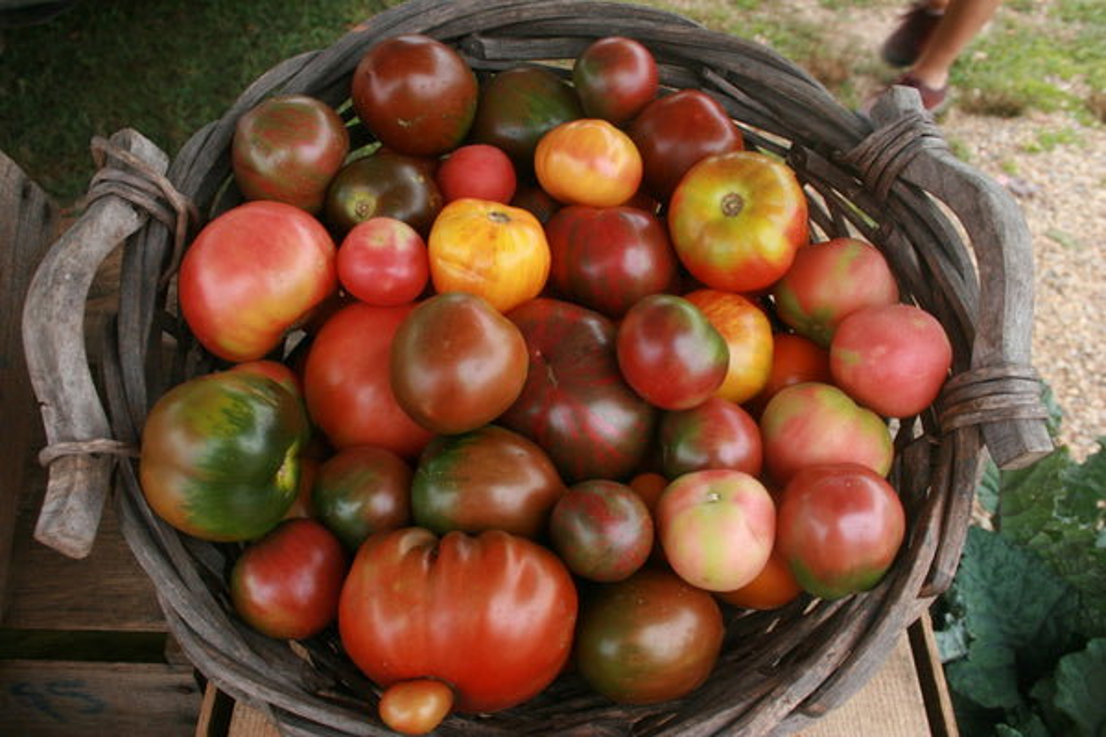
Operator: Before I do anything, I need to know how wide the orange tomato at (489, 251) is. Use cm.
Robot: 6.6
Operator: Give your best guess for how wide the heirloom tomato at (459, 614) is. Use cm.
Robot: 10.5
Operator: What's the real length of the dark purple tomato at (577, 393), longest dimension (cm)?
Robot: 10.1
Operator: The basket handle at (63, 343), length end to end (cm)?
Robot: 19.4
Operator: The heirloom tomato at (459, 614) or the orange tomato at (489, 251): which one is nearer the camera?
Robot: heirloom tomato
